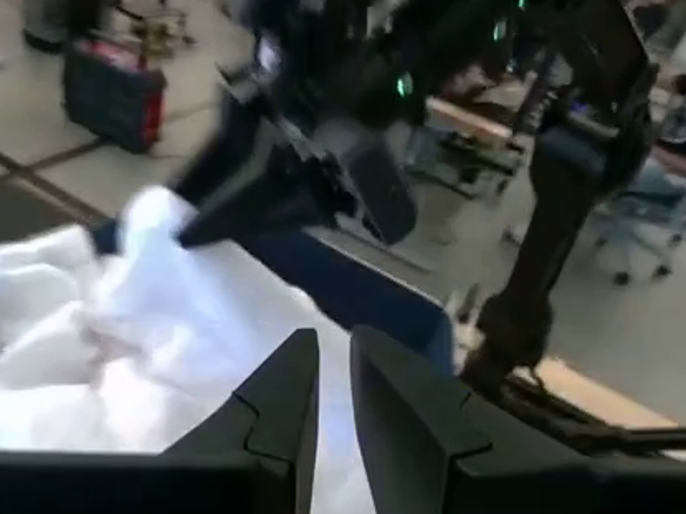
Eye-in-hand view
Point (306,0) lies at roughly 23 centimetres from the camera.
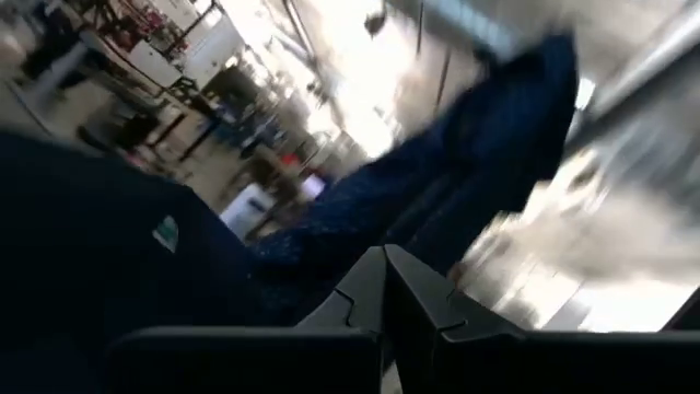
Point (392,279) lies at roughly 9 centimetres from the camera.
